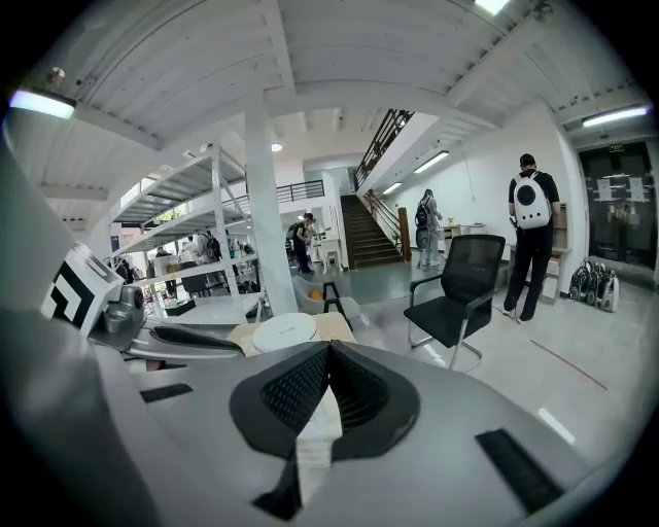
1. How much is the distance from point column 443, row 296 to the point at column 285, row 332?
137cm
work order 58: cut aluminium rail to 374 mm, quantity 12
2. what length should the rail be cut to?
the rail should be cut to 374 mm.
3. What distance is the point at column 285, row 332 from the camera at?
27cm
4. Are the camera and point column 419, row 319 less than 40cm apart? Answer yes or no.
no
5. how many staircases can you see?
just one
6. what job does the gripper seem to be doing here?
it seems to be holding or reaching for something pale between its black fingers, but the exact task isn't clear.
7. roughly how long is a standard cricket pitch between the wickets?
it's about 20 metres, or 22 yards.
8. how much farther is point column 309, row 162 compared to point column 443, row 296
496cm
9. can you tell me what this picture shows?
it's a fisheye view of a bright, white-walled indoor space with a staircase, a black chair and a few people standing around, with a gripper in the foreground.
